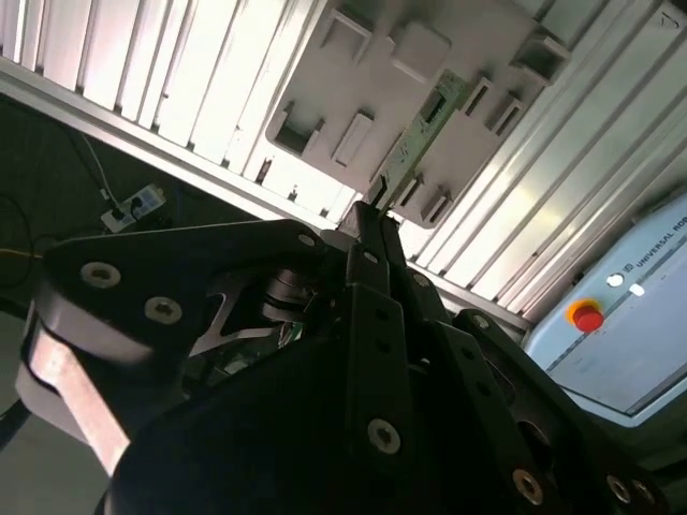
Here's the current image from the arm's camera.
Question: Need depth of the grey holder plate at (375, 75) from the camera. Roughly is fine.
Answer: Looks like 40 centimetres.

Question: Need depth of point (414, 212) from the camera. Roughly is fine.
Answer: Looks like 46 centimetres.

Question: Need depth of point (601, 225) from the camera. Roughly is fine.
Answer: Looks like 47 centimetres.

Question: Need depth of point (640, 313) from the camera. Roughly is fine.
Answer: Looks like 48 centimetres.

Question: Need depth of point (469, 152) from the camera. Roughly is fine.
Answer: Looks like 43 centimetres.

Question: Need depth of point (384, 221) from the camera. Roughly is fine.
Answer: Looks like 16 centimetres.

